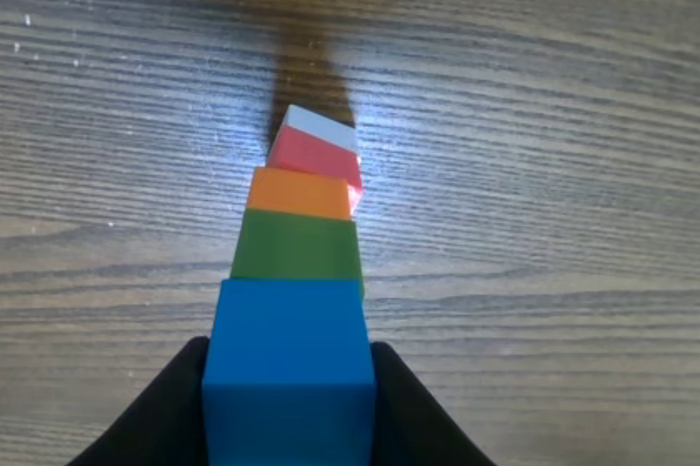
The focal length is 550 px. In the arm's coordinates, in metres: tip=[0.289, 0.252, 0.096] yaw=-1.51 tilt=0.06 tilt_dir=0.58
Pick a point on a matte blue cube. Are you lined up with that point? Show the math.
Matte blue cube: pixel (287, 370)
Where the gripper would land: (294, 367)
Gap right in the image ≈ -0.001 m
Gap up in the image ≈ 0.012 m
Image right, in the arm's axes = (cos(yaw), sin(yaw)) = (cos(-1.51), sin(-1.51)) = (0.061, -0.998)
Image up, in the arm's axes = (-sin(yaw), cos(yaw)) = (0.998, 0.061)
Move = gap right · image right + gap up · image up = -0.001 · (0.061, -0.998) + 0.012 · (0.998, 0.061) = (0.012, 0.002) m
Goal = tip + move = (0.289, 0.252) + (0.012, 0.002) = (0.301, 0.254) m
Length of the move = √(0.012² + 0.002²) = 0.012 m
Lined up (within 0.02 m)? 0.012 < 0.02, so yes
